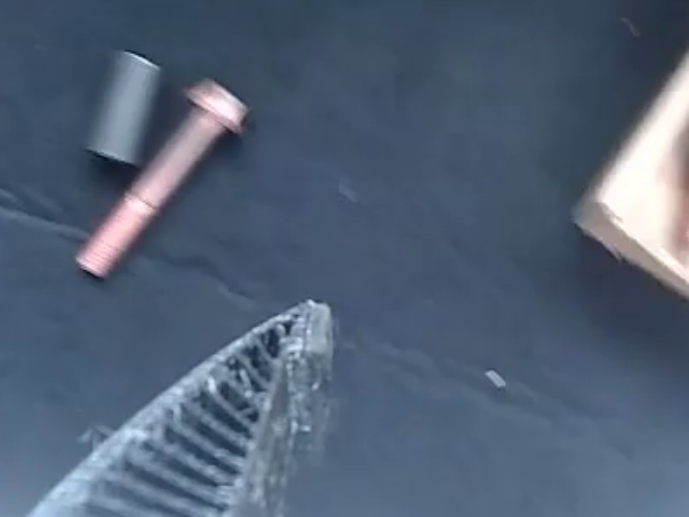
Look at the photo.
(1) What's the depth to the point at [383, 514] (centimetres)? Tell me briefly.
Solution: The point at [383, 514] is at a depth of 27.2 cm.
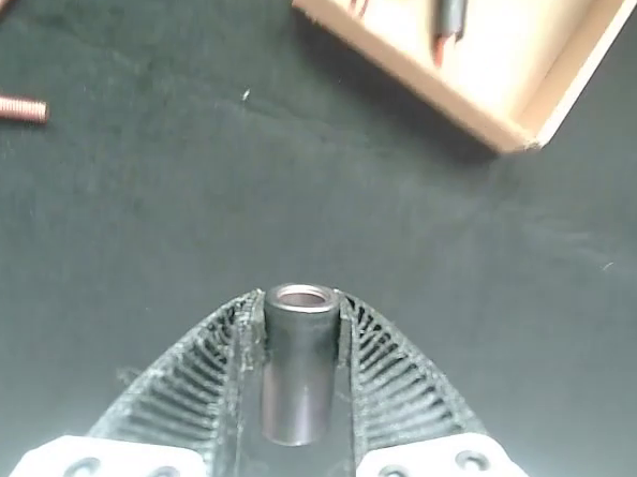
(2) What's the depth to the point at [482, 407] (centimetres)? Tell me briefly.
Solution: The point at [482, 407] is at a depth of 30.2 cm.
